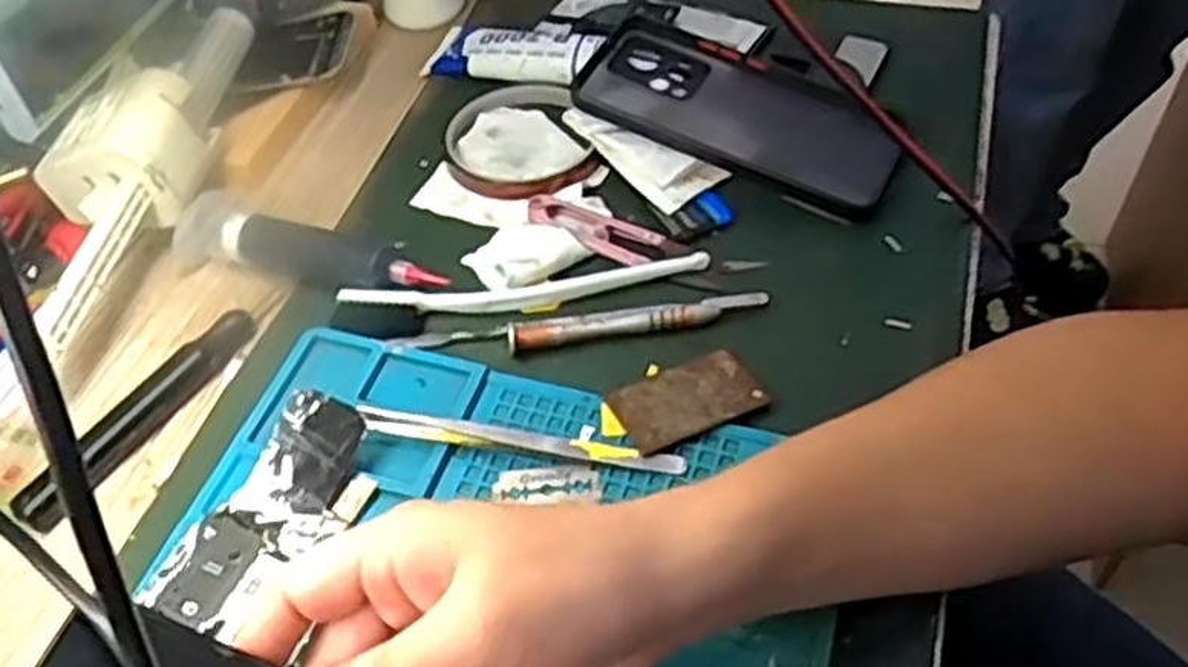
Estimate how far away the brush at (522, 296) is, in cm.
46.3
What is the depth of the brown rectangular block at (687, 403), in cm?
41.9
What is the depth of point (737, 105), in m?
0.514
